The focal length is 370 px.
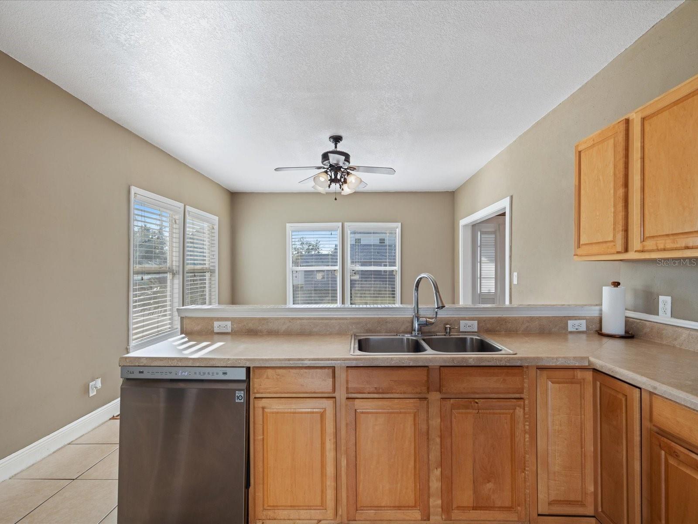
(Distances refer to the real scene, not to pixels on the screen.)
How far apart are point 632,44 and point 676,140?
1039 millimetres

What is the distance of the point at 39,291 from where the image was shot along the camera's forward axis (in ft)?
8.30

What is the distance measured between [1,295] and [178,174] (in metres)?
2.54

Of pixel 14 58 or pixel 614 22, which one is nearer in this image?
pixel 614 22

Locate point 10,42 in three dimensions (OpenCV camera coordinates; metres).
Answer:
(-1.98, -1.28, 2.14)

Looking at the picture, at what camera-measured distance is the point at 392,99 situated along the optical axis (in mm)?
2828

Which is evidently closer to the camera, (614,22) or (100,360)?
(614,22)

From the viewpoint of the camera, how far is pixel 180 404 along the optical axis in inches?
67.3

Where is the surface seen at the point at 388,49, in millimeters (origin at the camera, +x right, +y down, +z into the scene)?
(235, -1265, 2182)

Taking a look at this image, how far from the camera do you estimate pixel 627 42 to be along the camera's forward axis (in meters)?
2.12

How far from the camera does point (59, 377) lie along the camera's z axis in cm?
269

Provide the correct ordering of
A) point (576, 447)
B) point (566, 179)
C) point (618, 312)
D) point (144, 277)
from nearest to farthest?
point (576, 447), point (618, 312), point (566, 179), point (144, 277)

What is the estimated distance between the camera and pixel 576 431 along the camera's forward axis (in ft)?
5.64

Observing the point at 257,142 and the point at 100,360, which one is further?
the point at 257,142

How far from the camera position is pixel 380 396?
5.76 feet

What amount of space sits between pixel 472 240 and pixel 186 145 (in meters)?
4.17

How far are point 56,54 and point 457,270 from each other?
5.35 metres

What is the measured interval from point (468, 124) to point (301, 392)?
9.17 ft

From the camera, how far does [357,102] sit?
2.87 meters

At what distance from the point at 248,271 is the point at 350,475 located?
5006mm

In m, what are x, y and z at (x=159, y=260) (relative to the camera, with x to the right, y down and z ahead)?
(-2.09, -0.02, 4.04)

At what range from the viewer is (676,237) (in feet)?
4.95

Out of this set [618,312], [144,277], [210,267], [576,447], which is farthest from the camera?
[210,267]
